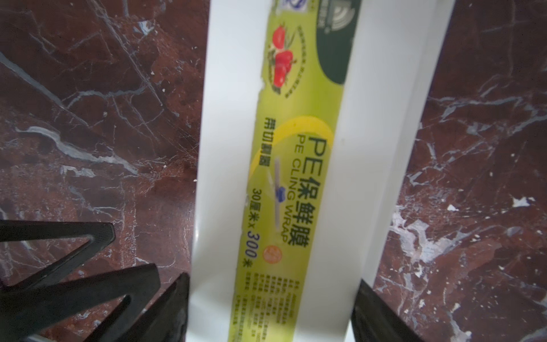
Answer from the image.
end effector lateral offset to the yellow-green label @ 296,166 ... right by 1 cm
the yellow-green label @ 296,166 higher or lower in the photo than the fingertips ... higher
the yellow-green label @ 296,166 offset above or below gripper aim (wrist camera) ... up by 6 cm
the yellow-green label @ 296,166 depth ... 7 cm
